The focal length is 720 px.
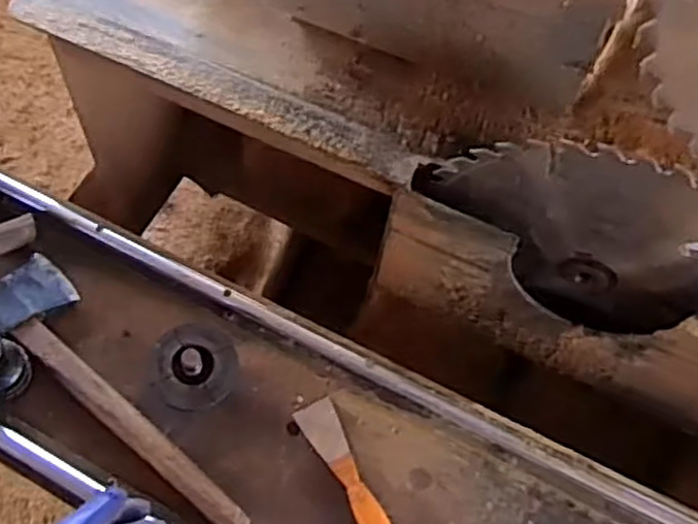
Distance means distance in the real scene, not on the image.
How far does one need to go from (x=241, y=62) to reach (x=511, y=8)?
356 millimetres

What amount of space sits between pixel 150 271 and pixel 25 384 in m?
0.21

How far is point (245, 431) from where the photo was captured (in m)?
0.86

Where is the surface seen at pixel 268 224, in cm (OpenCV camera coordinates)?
(-20.1, -9.3, 177.0)

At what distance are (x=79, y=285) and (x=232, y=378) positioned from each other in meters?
0.26

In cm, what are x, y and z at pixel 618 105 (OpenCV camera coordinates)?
(32.2, -18.9, 90.4)

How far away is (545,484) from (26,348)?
638 millimetres

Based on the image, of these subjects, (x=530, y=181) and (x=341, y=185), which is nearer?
(x=530, y=181)

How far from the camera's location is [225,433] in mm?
853

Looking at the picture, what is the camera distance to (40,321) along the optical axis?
89.0cm

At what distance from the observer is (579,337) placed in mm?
965

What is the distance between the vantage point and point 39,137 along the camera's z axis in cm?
178.9

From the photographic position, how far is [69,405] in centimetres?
84.3

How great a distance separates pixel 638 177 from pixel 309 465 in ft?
1.55

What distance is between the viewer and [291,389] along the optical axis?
88.7 cm

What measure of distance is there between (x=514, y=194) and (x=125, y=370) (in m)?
0.52

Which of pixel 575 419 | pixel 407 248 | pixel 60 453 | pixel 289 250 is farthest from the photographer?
pixel 289 250

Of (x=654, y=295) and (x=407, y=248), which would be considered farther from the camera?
(x=407, y=248)

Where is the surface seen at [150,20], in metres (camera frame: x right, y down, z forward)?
(-0.278, -0.338, 0.976)

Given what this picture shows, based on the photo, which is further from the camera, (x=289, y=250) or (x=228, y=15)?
(x=289, y=250)

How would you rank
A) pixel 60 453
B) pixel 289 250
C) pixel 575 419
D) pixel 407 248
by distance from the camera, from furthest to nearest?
pixel 289 250
pixel 575 419
pixel 407 248
pixel 60 453

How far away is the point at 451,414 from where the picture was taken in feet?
2.86

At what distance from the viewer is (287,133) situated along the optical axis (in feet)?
2.94
